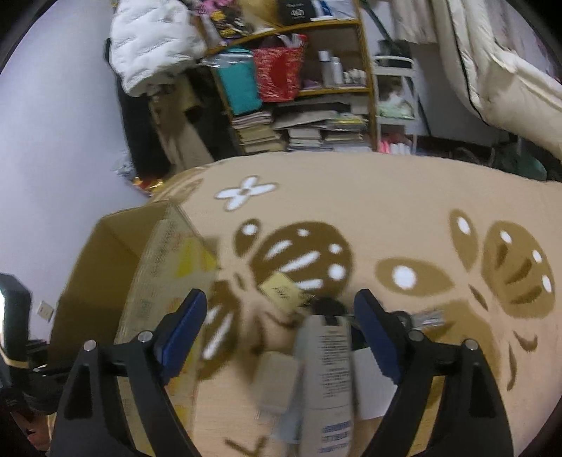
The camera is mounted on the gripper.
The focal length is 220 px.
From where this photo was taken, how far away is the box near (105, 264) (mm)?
About 213 mm
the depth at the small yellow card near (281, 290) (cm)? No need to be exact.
About 22 cm
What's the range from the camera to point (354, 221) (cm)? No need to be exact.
About 26 cm
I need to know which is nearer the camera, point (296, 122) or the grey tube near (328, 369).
The grey tube near (328, 369)
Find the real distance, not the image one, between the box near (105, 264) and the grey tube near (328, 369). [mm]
About 282 mm
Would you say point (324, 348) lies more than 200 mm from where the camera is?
No
